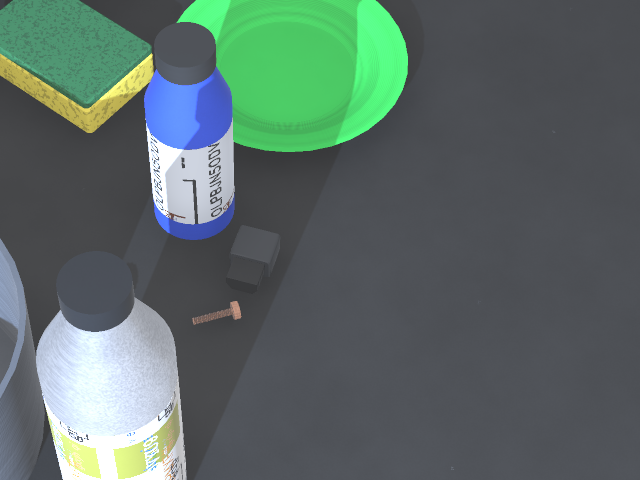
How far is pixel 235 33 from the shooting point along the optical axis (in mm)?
914

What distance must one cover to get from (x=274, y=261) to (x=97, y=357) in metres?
0.223

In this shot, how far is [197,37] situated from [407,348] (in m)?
0.198

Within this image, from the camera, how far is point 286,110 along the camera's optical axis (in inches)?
34.73

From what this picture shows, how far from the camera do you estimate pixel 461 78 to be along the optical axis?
906 mm

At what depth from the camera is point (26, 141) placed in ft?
2.847

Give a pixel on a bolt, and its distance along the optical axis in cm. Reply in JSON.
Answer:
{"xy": [219, 314], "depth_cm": 79.8}

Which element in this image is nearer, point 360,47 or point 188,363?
point 188,363

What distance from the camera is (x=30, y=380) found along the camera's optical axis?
0.708 meters

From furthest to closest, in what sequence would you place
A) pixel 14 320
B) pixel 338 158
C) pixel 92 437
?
pixel 338 158, pixel 14 320, pixel 92 437

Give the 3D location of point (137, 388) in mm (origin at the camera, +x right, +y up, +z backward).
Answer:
(-75, -61, -623)

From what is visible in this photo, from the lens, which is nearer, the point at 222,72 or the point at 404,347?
the point at 404,347

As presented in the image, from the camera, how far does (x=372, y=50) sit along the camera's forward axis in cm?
90.2

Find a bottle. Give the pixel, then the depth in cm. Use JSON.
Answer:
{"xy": [110, 378], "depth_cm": 61.6}

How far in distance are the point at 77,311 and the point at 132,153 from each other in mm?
288

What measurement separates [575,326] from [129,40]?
0.996 feet

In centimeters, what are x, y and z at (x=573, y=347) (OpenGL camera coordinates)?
(13.4, -5.7, -80.0)

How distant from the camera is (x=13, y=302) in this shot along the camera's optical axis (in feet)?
2.419

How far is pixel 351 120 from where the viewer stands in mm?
868
